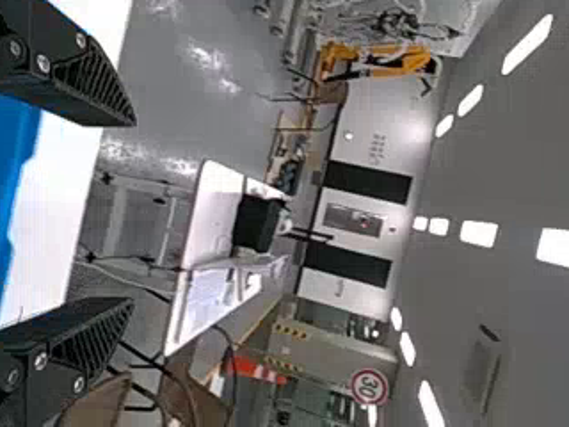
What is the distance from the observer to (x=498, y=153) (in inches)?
188.15

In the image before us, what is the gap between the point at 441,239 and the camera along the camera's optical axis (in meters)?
6.411

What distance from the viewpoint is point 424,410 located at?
513.7 cm

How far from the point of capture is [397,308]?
28.145ft

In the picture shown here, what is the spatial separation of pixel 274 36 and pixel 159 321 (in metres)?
2.955

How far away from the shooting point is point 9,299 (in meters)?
0.465

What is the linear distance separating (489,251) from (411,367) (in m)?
2.884

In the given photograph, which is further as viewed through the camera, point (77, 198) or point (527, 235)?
point (527, 235)

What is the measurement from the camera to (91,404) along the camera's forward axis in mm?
1278

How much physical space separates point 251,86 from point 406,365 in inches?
214.58

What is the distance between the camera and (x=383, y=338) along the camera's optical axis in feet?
28.590

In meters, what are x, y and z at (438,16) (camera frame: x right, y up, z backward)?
(1.431, 1.840, -3.626)

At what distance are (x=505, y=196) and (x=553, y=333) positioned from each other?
185.5 cm

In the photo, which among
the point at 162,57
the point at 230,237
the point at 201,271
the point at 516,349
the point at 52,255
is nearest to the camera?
the point at 52,255

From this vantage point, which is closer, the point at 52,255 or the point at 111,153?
the point at 52,255

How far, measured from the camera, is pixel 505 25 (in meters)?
5.713

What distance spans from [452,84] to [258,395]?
8.052m

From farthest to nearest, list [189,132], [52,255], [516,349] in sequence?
1. [516,349]
2. [189,132]
3. [52,255]

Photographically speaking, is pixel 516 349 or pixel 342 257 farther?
pixel 342 257

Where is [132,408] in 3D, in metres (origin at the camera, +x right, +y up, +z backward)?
(-0.805, -1.031, -1.993)

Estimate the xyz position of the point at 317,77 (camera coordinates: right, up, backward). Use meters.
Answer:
(0.465, 1.959, -5.540)

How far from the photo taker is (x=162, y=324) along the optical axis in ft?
8.871

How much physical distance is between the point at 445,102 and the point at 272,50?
20.063 feet
